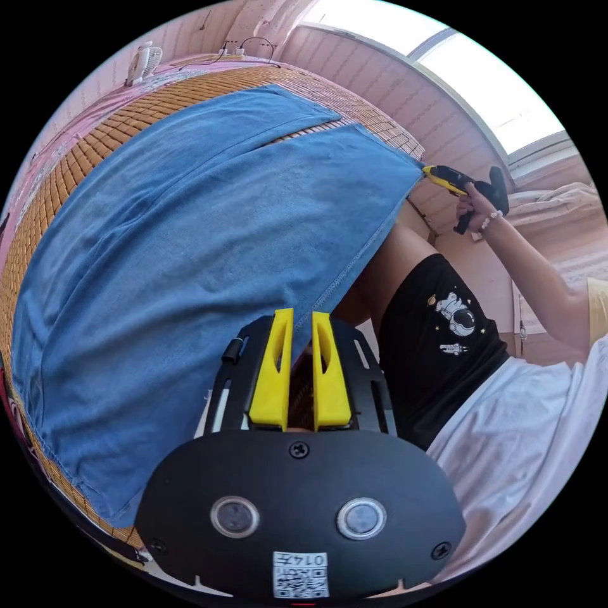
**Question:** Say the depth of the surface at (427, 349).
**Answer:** Roughly 26 centimetres.

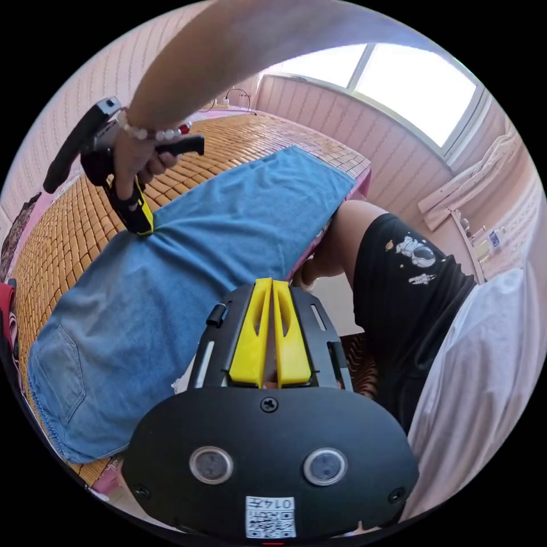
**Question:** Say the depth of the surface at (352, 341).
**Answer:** Roughly 38 centimetres.

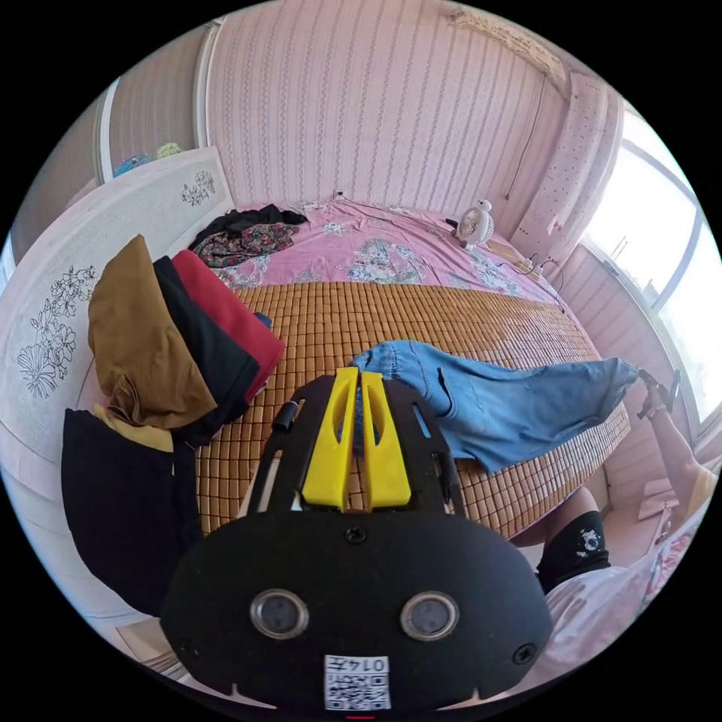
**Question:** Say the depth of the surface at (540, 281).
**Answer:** Roughly 123 centimetres.

